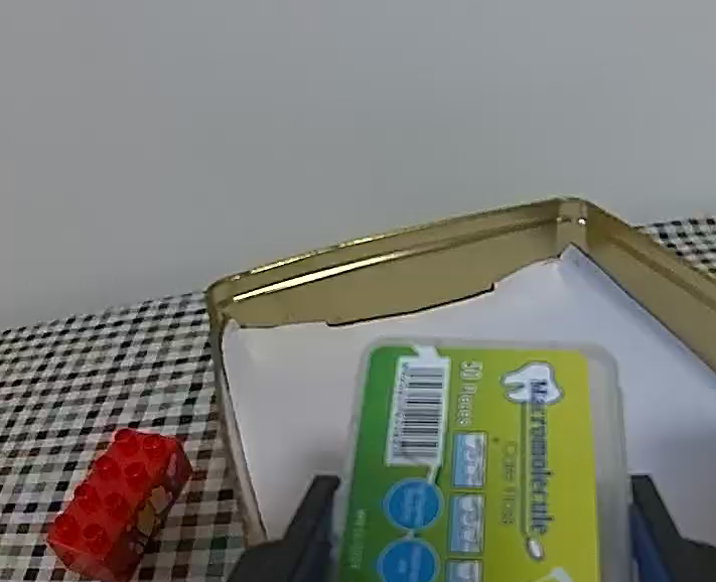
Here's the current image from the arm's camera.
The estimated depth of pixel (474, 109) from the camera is 34.4 cm.
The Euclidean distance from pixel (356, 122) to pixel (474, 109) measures 6.8 cm.
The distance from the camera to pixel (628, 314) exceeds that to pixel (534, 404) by 16.1 cm.
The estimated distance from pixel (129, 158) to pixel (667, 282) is 29.8 cm.
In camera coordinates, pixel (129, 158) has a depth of 34.5 cm.
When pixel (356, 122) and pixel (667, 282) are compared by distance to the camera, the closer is pixel (667, 282).
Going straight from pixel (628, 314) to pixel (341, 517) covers 21.4 cm.
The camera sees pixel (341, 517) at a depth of 10.5 cm.
